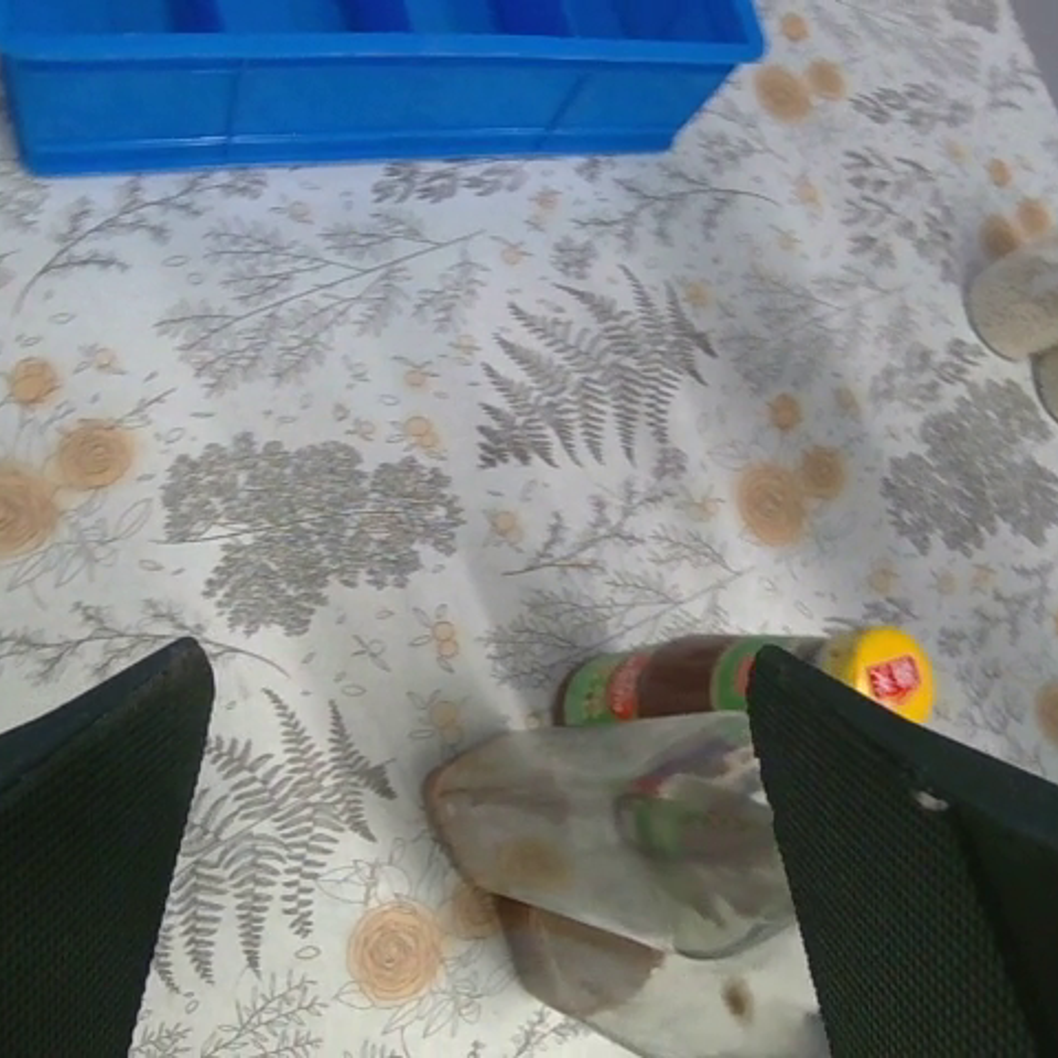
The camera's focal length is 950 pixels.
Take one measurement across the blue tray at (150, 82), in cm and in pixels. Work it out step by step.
Actual size ≈ 32.5 cm
Edge pixels: (7, 87), (717, 87)
Apparent size = 717 − 7 = 710 px
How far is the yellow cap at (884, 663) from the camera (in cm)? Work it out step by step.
Actual size ≈ 3.4 cm
Edge pixels: (839, 637), (936, 693)
Apparent size = √((936 − 839)² + (693 − 637)²) = 112 px
Depth = focal length × actual size ÷ apparent size = 950 × 3.4 ÷ 112 = 28.8 cm
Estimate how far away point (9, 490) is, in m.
0.375
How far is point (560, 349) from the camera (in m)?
0.480
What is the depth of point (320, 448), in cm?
42.4
